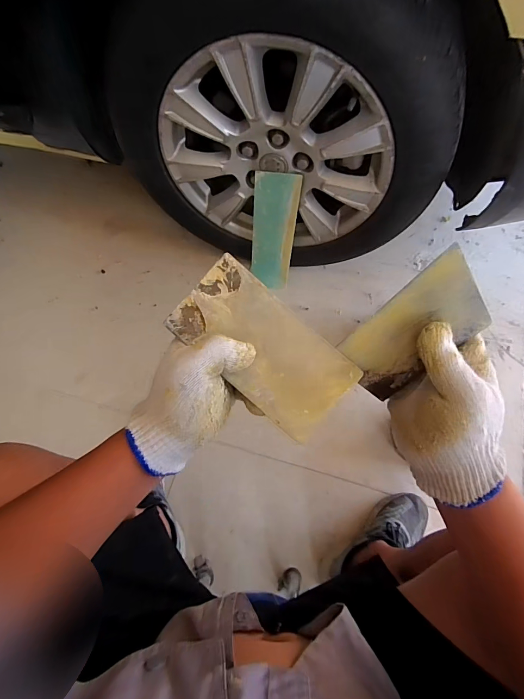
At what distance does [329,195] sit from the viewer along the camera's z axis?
76.0cm

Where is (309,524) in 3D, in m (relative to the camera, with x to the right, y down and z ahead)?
(0.108, 0.400, 0.795)

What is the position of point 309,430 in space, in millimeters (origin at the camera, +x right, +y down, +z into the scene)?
(41, 71, 305)

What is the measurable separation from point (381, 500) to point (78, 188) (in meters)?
1.23

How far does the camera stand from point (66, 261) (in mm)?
999

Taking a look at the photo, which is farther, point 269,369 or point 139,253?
point 139,253

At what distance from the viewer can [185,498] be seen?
0.79m

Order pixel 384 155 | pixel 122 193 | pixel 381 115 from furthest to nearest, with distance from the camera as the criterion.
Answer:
pixel 122 193 → pixel 384 155 → pixel 381 115

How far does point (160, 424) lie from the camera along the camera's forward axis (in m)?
0.28

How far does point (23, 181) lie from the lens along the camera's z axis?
107.3 centimetres

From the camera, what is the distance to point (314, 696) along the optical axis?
1.047 ft

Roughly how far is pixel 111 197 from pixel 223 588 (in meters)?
1.13

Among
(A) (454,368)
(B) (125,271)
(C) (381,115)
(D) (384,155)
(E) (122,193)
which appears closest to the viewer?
(A) (454,368)

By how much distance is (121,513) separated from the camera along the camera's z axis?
0.30 m

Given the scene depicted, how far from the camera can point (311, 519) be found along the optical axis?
2.636ft

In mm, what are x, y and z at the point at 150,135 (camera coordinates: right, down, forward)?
(-222, -429, 695)

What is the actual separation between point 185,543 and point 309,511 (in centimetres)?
28.4

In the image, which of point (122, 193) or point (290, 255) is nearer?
point (290, 255)

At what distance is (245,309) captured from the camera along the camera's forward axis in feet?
1.00

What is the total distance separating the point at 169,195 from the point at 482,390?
790 mm

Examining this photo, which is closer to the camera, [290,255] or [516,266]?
[290,255]

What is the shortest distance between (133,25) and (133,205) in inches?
23.06

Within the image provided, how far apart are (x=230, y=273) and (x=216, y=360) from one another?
3.30 inches
